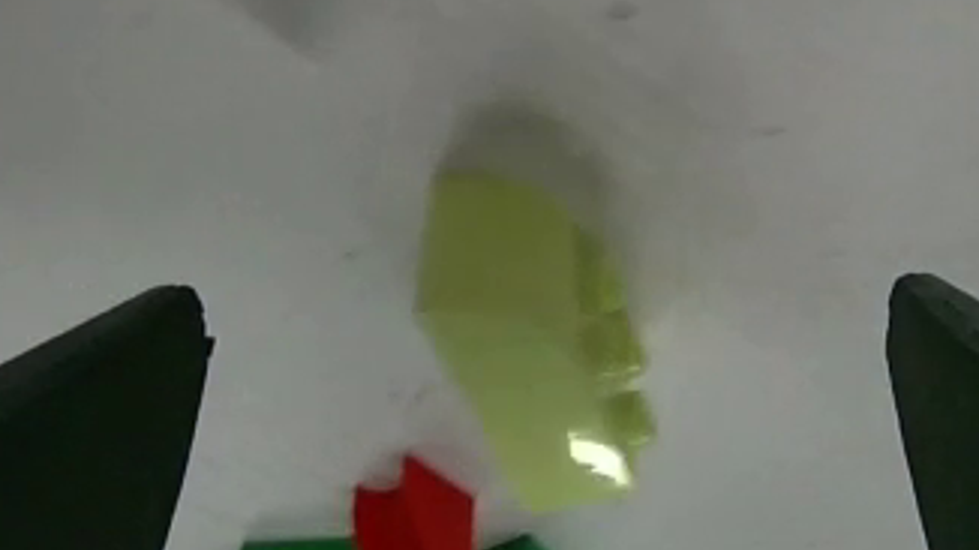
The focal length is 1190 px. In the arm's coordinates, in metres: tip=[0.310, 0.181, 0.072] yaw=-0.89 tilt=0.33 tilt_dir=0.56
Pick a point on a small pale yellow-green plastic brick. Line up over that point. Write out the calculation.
Small pale yellow-green plastic brick: at (524, 296)
Where the gripper would land: (540, 127)
Gap right in the picture ≈ -0.003 m
Gap up in the picture ≈ -0.015 m
Picture right, in the arm's axes = (cos(yaw), sin(yaw)) = (cos(-0.89), sin(-0.89)) = (0.629, -0.777)
Picture up, in the arm's axes = (-sin(yaw), cos(yaw)) = (0.777, 0.629)
Move = gap right × picture right + gap up × picture up = -0.003 × (0.629, -0.777) + (-0.015) × (0.777, 0.629) = (-0.014, -0.007) m
Goal = tip + move = (0.310, 0.181) + (-0.014, -0.007) = (0.296, 0.174) m
Distance to move = √((-0.014)² + (-0.007)²) = 0.016 m
Lined up to begin with (within 0.02 m)? 0.016 < 0.02, so yes
